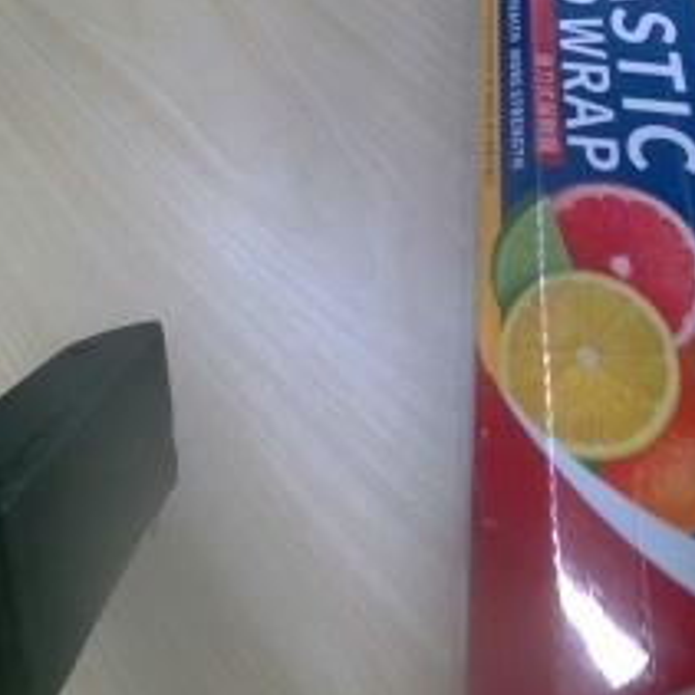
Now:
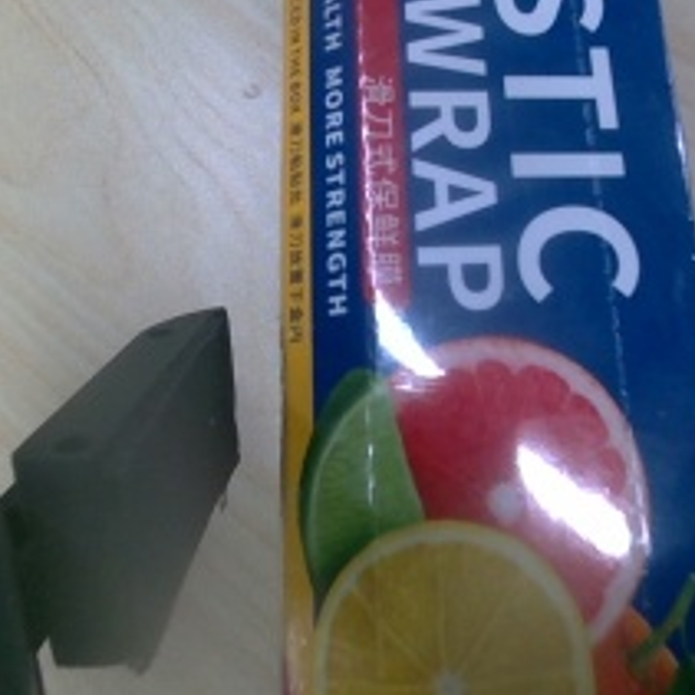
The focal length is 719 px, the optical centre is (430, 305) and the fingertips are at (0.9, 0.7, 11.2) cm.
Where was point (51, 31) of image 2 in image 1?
[274, 79]
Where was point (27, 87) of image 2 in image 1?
[254, 110]
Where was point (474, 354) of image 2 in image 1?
[601, 190]
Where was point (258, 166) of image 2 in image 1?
[416, 169]
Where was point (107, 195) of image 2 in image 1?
[305, 179]
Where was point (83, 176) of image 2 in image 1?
[289, 167]
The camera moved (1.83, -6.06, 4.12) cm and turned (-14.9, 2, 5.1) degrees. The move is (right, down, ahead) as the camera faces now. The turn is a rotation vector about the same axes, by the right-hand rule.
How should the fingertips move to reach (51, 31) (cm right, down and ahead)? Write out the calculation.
Match in image 1: (274, 79)
Lens distortion: small
Corrected for the turn = (274, 79) rotated by (14.9, -2, -5.1) degrees = (194, -134)
Disparity in y = -134 - 31 = -165 px
Pixels from centre = -134 - 305 = -439 px
Depth = (focal length × move down - pixels from centre × move ahead) / disparity = (719 × (-6.06) - (-439) × 4.12) / (-165) = (-4357.14 - (-1808.68)) / (-165) = -2548.46 / (-165) = 15.4 cm
Right of the camera ≈ -8.2 cm
Down from the camera ≈ -6.0 cm
From the fingertips = (right, down, depth) - fingertips = (-8.2, -6.0, 15.4) - (0.9, 0.7, 11.2) = (-9.1, -6.7, 4.2) cm
Between the fingers? no
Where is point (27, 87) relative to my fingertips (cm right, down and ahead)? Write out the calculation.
Match in image 1: (254, 110)
Lens distortion: small
Corrected for the turn = (254, 110) rotated by (14.9, -2, -5.1) degrees = (178, -94)
Disparity in y = -94 - 87 = -181 px
Pixels from centre = -94 - 305 = -399 px
Depth = (focal length × move down - pixels from centre × move ahead) / disparity = (719 × (-6.06) - (-399) × 4.12) / (-181) = (-4357.14 - (-1643.88)) / (-181) = -2713.26 / (-181) = 15.0 cm
Right of the camera = (x - centre x) × depth / focal length = (27 - 430) × 15.0 / 719 = -8.4 cm
Down from the camera = (y - centre y) × depth / focal length = (87 - 305) × 15.0 / 719 = -4.5 cm
From the fingertips = (right, down, depth) - fingertips = (-8.4, -4.5, 15.0) - (0.9, 0.7, 11.2) = (-9.3, -5.2, 3.8) cm
Between the fingers? no
